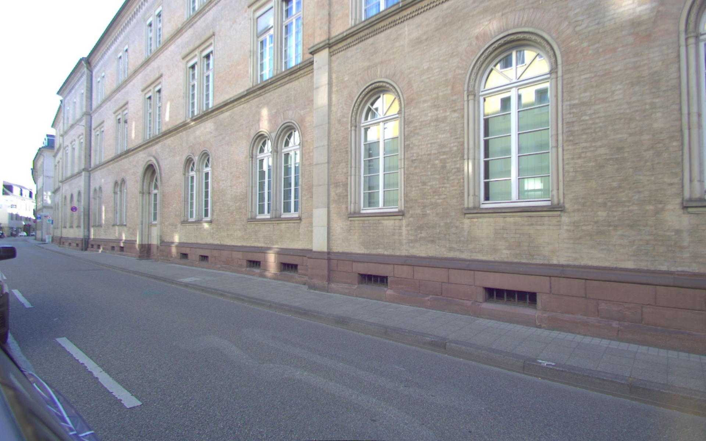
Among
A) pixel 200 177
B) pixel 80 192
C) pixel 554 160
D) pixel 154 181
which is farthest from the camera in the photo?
pixel 80 192

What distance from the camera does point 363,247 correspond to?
26.6 ft

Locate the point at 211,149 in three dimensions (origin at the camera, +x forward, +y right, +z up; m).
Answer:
(13.96, -5.17, 2.59)

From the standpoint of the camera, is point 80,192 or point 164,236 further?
point 80,192

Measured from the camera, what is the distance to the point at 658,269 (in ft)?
15.2

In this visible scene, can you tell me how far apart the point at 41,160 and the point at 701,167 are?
74394 mm

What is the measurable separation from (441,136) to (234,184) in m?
8.13

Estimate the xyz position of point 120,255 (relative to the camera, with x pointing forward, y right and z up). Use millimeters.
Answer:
(21394, -13266, -2057)

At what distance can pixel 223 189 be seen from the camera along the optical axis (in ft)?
43.2

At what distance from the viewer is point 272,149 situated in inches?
438

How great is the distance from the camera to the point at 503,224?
600 cm

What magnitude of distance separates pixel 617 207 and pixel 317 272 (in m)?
6.01

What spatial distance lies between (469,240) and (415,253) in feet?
3.73

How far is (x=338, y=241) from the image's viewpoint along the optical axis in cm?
865

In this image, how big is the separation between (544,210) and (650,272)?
148 centimetres

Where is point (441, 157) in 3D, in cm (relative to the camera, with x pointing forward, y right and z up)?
(680, 175, 111)

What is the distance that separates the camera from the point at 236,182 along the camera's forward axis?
1260cm

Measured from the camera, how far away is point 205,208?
15008 mm

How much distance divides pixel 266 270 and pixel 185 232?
241 inches

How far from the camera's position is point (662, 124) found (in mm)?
4661

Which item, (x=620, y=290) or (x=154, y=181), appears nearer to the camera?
(x=620, y=290)

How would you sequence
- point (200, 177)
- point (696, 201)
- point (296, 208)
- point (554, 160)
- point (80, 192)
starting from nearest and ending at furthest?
point (696, 201), point (554, 160), point (296, 208), point (200, 177), point (80, 192)

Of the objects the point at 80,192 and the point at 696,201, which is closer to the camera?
the point at 696,201
